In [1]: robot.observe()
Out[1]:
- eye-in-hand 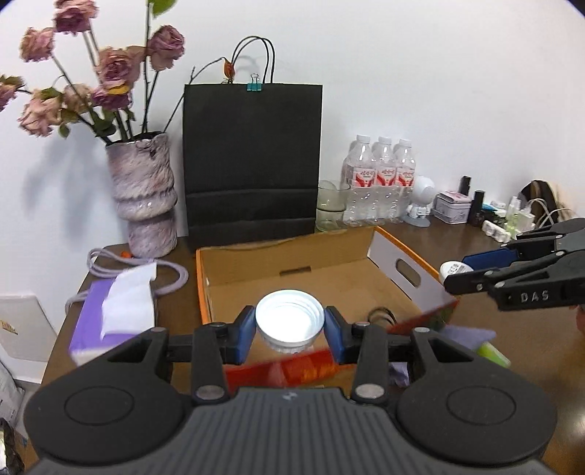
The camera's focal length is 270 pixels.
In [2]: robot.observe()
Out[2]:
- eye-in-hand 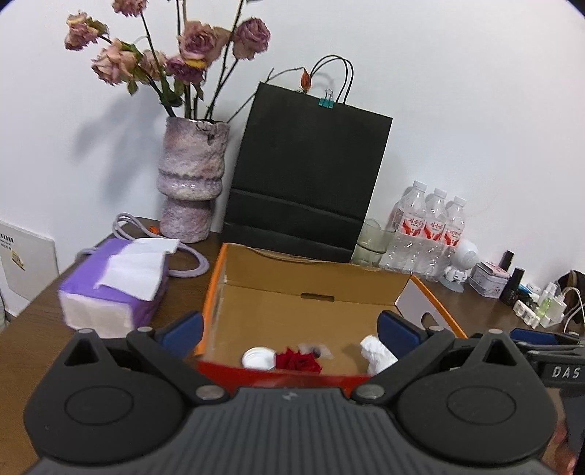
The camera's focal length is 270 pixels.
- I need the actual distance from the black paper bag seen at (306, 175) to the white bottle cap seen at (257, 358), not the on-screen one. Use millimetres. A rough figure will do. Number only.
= 320
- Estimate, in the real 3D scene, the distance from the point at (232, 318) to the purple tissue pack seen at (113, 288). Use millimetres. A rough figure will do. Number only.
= 165
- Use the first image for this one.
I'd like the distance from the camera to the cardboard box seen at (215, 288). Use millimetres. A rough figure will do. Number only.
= 431
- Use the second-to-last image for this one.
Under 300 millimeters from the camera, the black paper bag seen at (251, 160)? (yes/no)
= No
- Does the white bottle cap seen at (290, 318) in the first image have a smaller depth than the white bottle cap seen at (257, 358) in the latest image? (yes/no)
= Yes
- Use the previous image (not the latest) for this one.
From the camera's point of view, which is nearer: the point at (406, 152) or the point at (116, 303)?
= point at (116, 303)
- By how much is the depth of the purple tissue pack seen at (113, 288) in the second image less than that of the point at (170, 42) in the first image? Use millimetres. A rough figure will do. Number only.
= 47
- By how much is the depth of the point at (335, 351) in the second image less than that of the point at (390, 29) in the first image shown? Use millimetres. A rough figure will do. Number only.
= 143
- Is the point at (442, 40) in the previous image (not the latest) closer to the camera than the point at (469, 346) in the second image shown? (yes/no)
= No
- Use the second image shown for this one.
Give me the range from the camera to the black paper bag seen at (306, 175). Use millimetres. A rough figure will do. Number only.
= 471
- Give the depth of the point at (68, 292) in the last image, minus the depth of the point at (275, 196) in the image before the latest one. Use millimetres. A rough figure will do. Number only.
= -294
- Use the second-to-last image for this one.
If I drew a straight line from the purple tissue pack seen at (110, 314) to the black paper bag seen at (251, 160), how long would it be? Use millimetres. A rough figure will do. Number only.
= 345
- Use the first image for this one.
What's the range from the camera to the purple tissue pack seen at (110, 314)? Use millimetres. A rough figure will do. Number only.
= 259
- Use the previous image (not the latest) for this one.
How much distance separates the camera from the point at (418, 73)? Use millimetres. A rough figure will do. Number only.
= 554
